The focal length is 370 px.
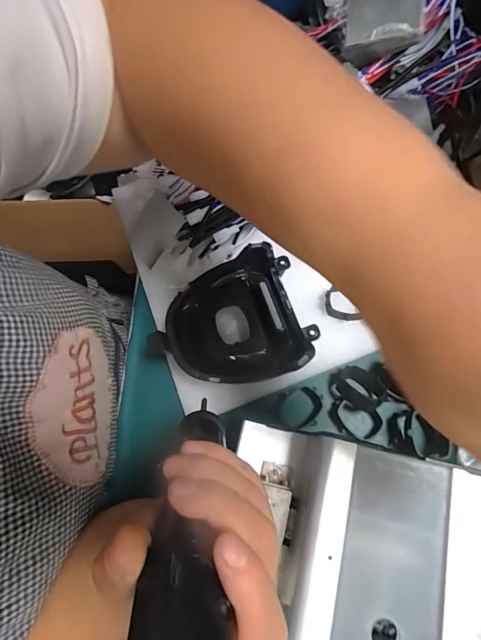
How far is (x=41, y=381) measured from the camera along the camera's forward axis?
26.3 centimetres

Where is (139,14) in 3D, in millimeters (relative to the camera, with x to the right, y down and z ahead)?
(-55, -166, 199)

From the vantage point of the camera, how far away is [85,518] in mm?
282

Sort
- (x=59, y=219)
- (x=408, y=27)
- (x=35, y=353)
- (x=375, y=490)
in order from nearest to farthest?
(x=375, y=490) → (x=35, y=353) → (x=408, y=27) → (x=59, y=219)

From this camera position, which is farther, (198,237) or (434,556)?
(198,237)

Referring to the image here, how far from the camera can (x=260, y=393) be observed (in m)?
0.39

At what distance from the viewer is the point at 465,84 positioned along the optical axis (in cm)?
39.4

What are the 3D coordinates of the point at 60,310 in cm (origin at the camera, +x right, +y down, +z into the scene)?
(-14.2, -0.7, 29.0)

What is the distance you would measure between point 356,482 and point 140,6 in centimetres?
30.2

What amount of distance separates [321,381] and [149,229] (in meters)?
0.25

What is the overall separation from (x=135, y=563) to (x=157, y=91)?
232 millimetres

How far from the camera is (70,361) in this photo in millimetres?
287

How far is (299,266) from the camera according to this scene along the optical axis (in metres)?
0.41

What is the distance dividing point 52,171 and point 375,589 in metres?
0.32

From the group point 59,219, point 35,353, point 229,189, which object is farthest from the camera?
point 59,219

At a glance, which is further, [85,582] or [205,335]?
[205,335]

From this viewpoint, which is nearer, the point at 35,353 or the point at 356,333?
the point at 35,353

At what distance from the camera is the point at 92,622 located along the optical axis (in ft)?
0.88

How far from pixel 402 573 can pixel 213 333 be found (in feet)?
0.80

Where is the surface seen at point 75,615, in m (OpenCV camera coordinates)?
(-0.120, 0.215, 0.266)

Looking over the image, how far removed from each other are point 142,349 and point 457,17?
0.49 m

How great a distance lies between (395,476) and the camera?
23.1 centimetres

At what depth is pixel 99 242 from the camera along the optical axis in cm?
79.1
